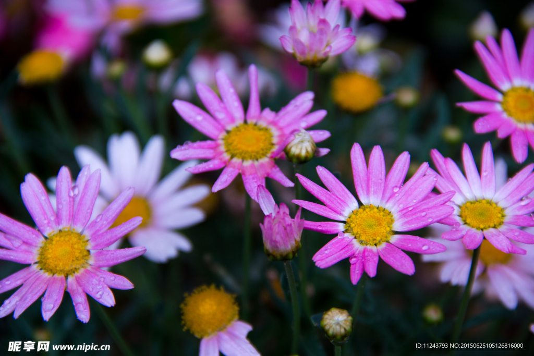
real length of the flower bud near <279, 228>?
Approximately 2 centimetres.
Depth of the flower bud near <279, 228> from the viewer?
Roughly 15 centimetres from the viewpoint.
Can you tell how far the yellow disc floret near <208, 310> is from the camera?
It's about 18 centimetres away.
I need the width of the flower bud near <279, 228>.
1 centimetre, roughly.
